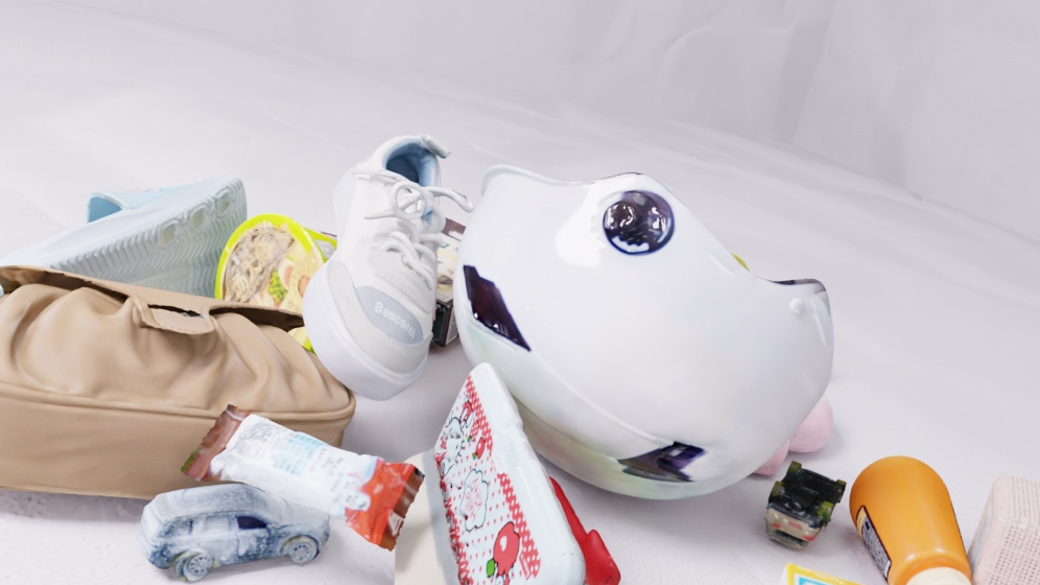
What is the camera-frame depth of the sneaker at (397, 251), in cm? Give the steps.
Edge pixels: (424, 135), (348, 389)
Physical span across the view ≈ 17.2 cm
Span in pixels = √((424 - 348)² + (389 - 135)²) = 265 px
Focal length ≈ 960 px
Distance = focal length × physical span / span in pixels = 960 × 17.2 / 265 = 62.3 cm
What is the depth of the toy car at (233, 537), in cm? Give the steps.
Edge pixels: (140, 545), (327, 515)
Physical span across the view ≈ 9.4 cm
Span in pixels = √((327 - 140)² + (545 - 515)²) = 189 px
Distance = focal length × physical span / span in pixels = 960 × 9.4 / 189 = 47.7 cm
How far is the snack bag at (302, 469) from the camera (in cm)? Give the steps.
Edge pixels: (202, 438), (407, 512)
Physical span across the view ≈ 10.2 cm
Span in pixels = √((407 - 202)² + (512 - 438)²) = 218 px
Distance = focal length × physical span / span in pixels = 960 × 10.2 / 218 = 44.9 cm
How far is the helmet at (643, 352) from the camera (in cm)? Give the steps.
Edge pixels: (456, 326), (832, 326)
Physical span across the view ≈ 24.0 cm
Span in pixels = 832 - 456 = 376 px
Distance = focal length × physical span / span in pixels = 960 × 24.0 / 376 = 61.3 cm
